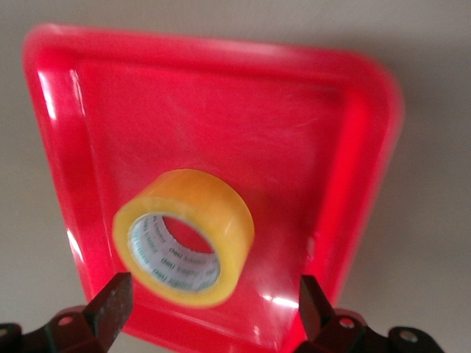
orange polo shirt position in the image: Not found
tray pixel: [221, 96]
